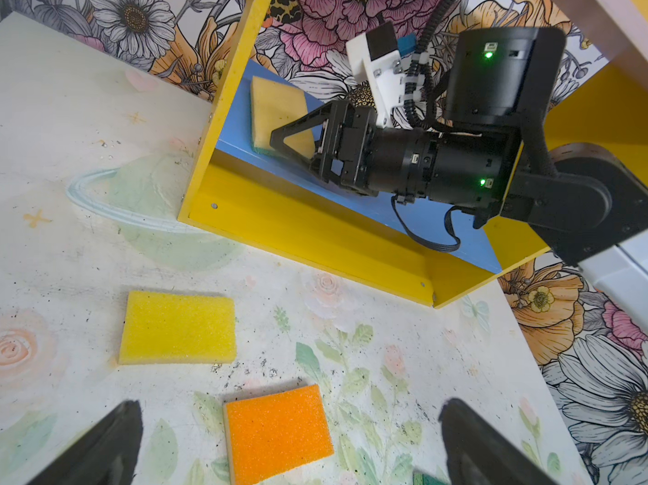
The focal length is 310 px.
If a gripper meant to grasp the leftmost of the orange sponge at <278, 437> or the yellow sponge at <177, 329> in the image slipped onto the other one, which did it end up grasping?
the orange sponge
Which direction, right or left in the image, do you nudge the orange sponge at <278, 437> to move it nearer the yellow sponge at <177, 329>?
left
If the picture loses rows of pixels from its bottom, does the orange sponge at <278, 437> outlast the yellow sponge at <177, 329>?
no
